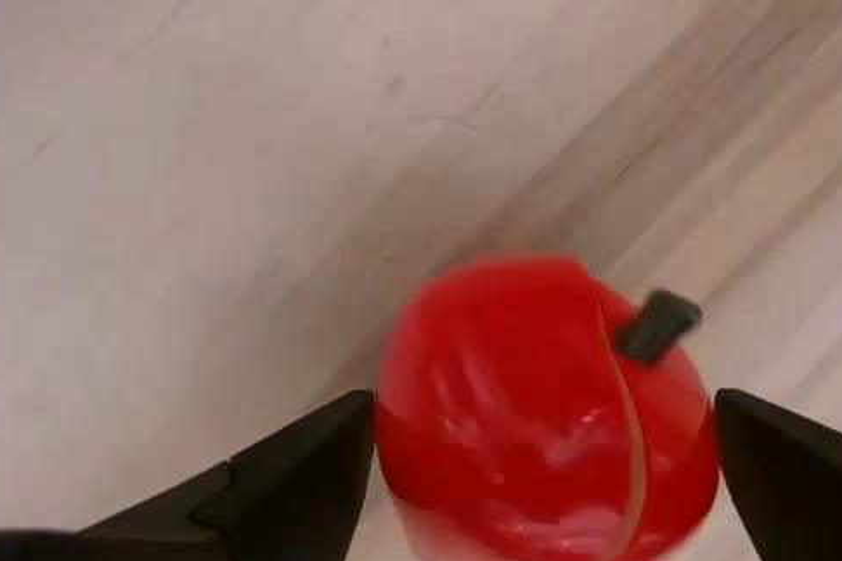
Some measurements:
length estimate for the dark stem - 1.3 centimeters
